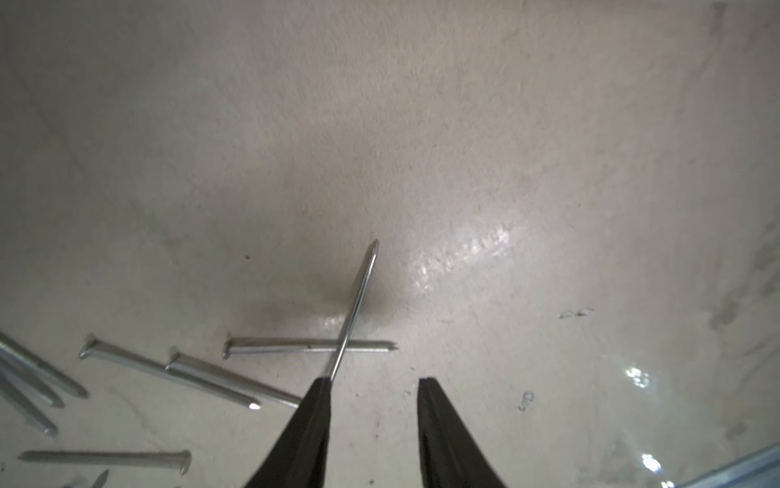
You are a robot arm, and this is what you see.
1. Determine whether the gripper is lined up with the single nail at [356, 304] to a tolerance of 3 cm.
Yep
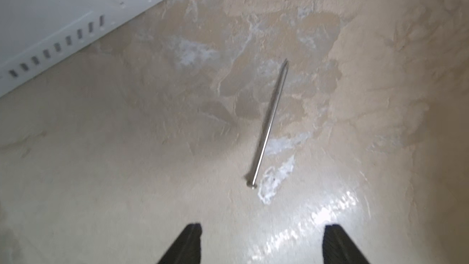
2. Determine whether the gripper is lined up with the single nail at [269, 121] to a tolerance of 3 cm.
Yep
